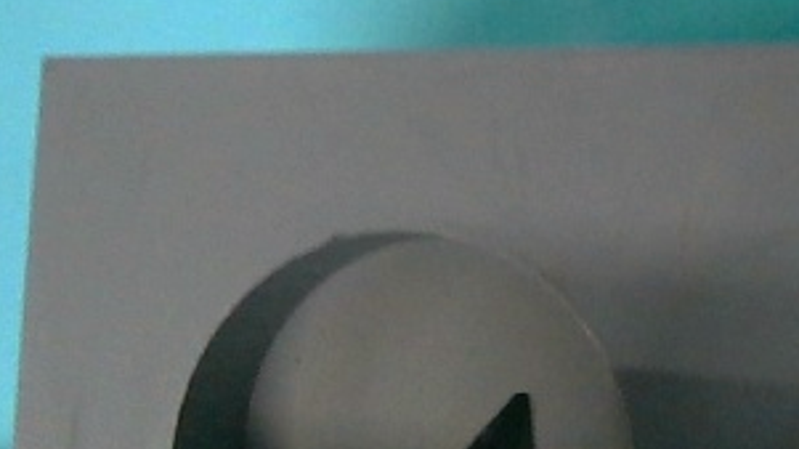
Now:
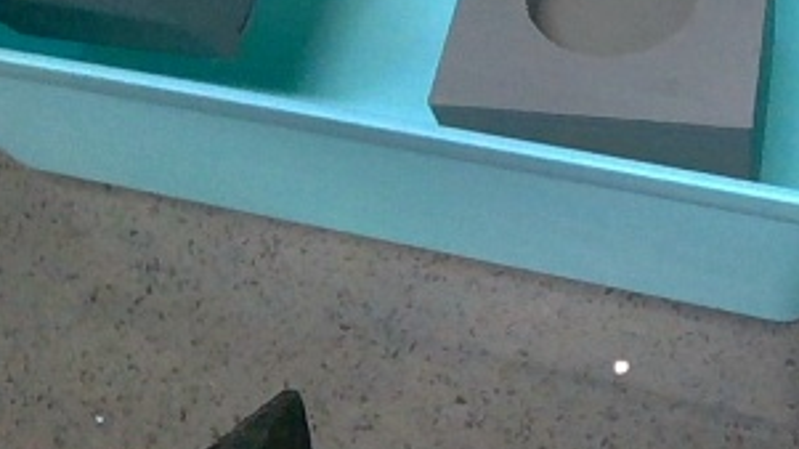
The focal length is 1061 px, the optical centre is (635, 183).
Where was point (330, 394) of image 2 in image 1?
out of view
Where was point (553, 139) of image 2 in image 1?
out of view
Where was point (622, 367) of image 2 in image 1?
out of view
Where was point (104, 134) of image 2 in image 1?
out of view
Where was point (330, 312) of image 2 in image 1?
out of view
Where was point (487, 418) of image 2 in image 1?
out of view
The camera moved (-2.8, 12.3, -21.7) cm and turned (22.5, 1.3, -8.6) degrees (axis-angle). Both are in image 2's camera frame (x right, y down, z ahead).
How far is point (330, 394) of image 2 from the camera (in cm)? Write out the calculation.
In image 1: out of view, so can't triangulate
Estimated depth ≈ 33.7 cm
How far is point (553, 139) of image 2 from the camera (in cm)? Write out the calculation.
In image 1: out of view, so can't triangulate
Estimated depth ≈ 29.6 cm
